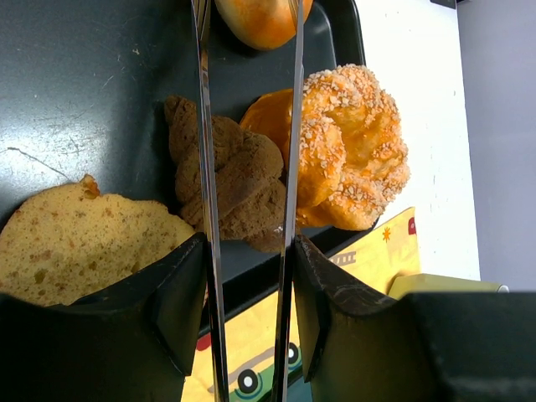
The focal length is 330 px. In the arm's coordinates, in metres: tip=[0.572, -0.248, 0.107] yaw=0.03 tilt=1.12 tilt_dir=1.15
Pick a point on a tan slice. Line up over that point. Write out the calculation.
Tan slice: at (80, 243)
Spot straight below the gripper: (249, 241)
Gap right in the picture ≈ -0.056 m
Gap up in the picture ≈ -0.001 m
Picture right, in the arm's axes = (cos(yaw), sin(yaw)) = (cos(0.03), sin(0.03)) = (1.000, 0.030)
Picture up, in the arm's axes = (-sin(yaw), cos(yaw)) = (-0.030, 1.000)
Move = gap right × picture right + gap up × picture up = -0.056 × (1.000, 0.030) + (-0.001) × (-0.030, 1.000) = (-0.056, -0.003) m
New position = tip + move = (0.572, -0.248) + (-0.056, -0.003) = (0.516, -0.251) m
Length of the move = √((-0.056)² + (-0.003)²) = 0.056 m
Lined up before moving (within 0.02 m)? 0.056 ≥ 0.02, so no
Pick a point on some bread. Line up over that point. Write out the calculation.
Bread: at (261, 18)
Spot straight below the gripper: (249, 241)
Gap right in the picture ≈ 0.041 m
Gap up in the picture ≈ 0.143 m
Picture right, in the arm's axes = (cos(yaw), sin(yaw)) = (cos(0.03), sin(0.03)) = (1.000, 0.030)
Picture up, in the arm's axes = (-sin(yaw), cos(yaw)) = (-0.030, 1.000)
Move = gap right × picture right + gap up × picture up = 0.041 × (1.000, 0.030) + 0.143 × (-0.030, 1.000) = (0.037, 0.144) m
New position = tip + move = (0.572, -0.248) + (0.037, 0.144) = (0.609, -0.104) m
Length of the move = √(0.037² + 0.144²) = 0.149 m
Lined up before moving (within 0.02 m)? 0.149 ≥ 0.02, so no
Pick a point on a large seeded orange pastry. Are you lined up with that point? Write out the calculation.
Large seeded orange pastry: at (356, 156)
Spot straight below the gripper: (249, 241)
Gap right in the picture ≈ 0.127 m
Gap up in the picture ≈ 0.061 m
Picture right, in the arm's axes = (cos(yaw), sin(yaw)) = (cos(0.03), sin(0.03)) = (1.000, 0.030)
Picture up, in the arm's axes = (-sin(yaw), cos(yaw)) = (-0.030, 1.000)
Move = gap right × picture right + gap up × picture up = 0.127 × (1.000, 0.030) + 0.061 × (-0.030, 1.000) = (0.125, 0.065) m
New position = tip + move = (0.572, -0.248) + (0.125, 0.065) = (0.697, -0.183) m
Length of the move = √(0.125² + 0.065²) = 0.141 m
Lined up (within 0.02 m)? 0.141 ≥ 0.02, so no
